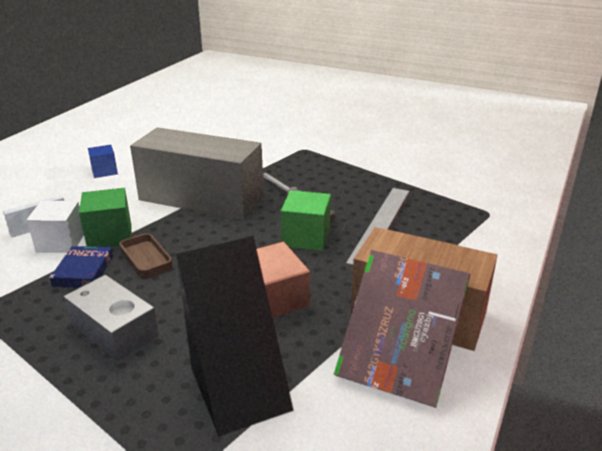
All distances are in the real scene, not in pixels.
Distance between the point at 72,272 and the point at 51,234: 6.8 centimeters
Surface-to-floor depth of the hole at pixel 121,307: 0.7 centimeters
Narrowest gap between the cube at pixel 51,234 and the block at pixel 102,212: 0.4 centimeters
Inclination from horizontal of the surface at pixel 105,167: 90 degrees
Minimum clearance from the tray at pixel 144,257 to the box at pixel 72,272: 1.0 centimeters
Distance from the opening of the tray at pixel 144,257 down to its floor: 0.9 centimeters
